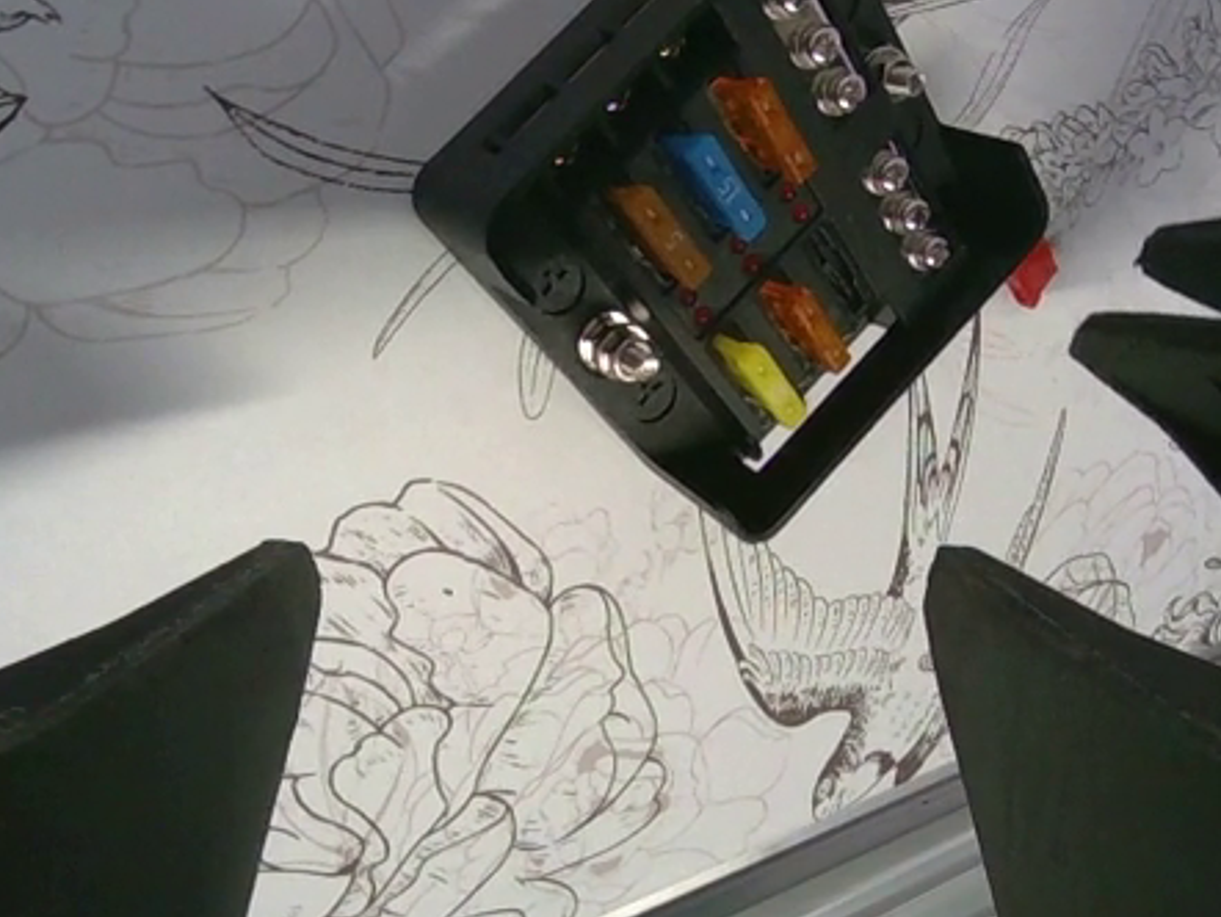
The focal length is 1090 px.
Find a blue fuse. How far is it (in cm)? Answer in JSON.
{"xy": [694, 153], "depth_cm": 16.3}
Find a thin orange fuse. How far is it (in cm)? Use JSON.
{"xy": [639, 203], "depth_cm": 16.1}
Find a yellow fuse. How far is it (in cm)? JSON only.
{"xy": [750, 363], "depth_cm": 18.3}
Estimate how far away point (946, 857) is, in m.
0.341
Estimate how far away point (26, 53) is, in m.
0.144
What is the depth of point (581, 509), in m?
0.219
